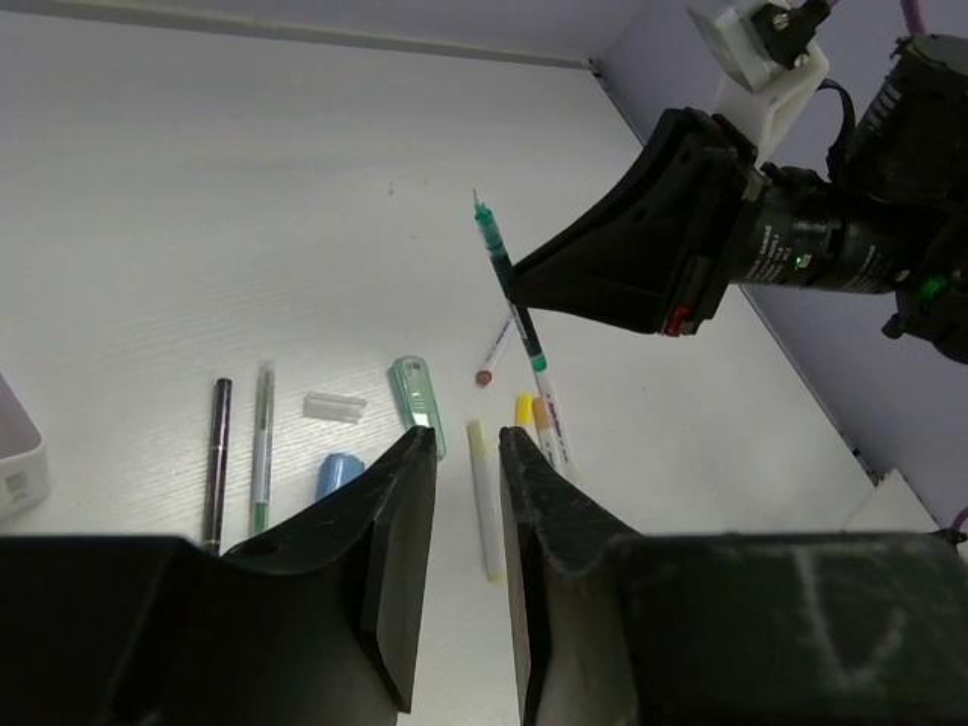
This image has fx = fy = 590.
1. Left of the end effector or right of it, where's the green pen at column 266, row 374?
left
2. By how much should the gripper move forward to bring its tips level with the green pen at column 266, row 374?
approximately 17.2 cm
